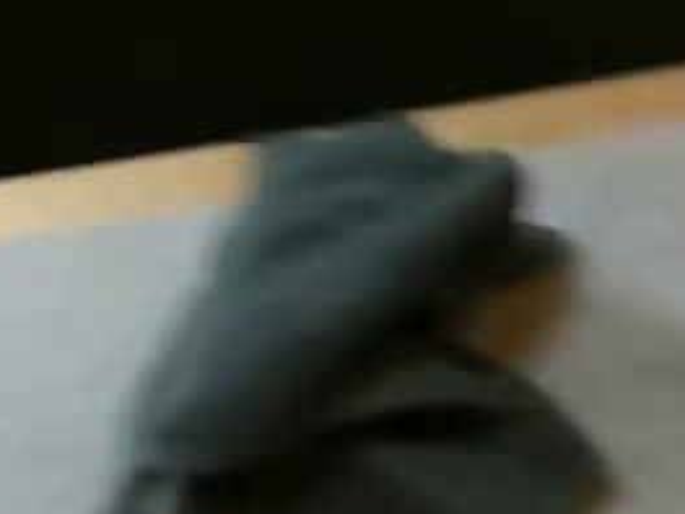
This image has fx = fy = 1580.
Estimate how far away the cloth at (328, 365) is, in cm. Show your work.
Actual size ≈ 13.0 cm
Edge pixels: (176, 333), (561, 416)
Size in pixels = sqrt((561 - 176)^2 + (416 - 333)^2) = 394 px
Distance = focal length * actual size / size in pixels = 1580 * 13.0 / 394 = 52.1 cm
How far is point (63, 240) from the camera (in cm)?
70.0
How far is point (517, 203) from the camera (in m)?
0.540
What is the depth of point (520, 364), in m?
0.555
